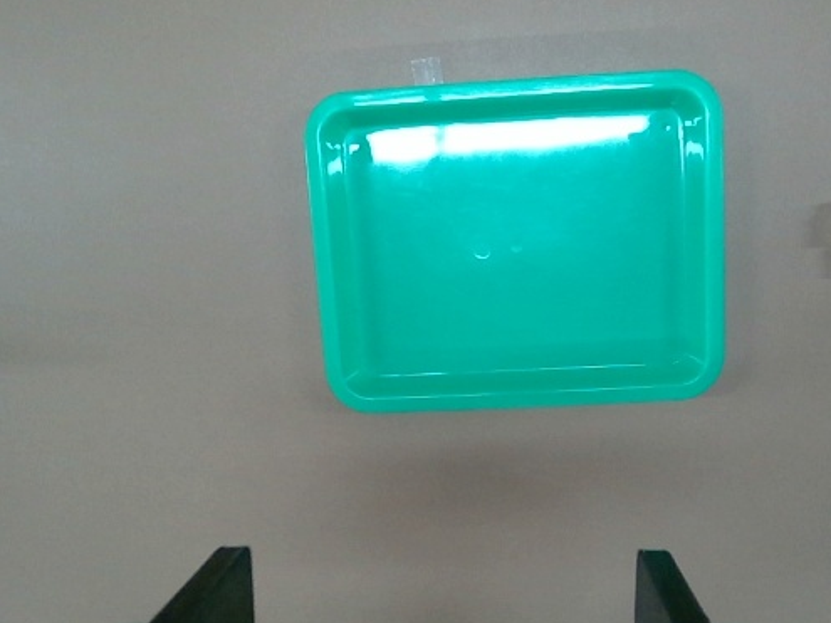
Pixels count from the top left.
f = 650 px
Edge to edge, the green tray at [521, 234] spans 329 millimetres.
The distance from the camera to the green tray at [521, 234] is 553 millimetres.
